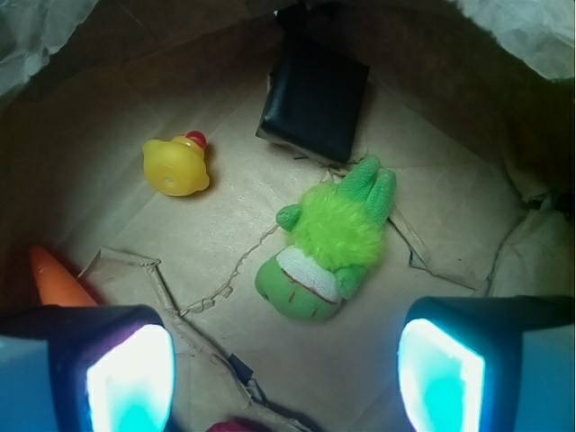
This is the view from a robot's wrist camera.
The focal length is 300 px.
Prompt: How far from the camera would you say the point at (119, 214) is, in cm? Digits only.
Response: 16.2

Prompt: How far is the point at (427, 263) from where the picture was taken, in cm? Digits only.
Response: 13.8

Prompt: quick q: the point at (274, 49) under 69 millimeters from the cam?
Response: No

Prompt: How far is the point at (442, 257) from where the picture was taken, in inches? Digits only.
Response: 5.4

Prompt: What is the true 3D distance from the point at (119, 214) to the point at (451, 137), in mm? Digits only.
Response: 180

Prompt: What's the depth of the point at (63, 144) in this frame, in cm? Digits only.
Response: 13.7

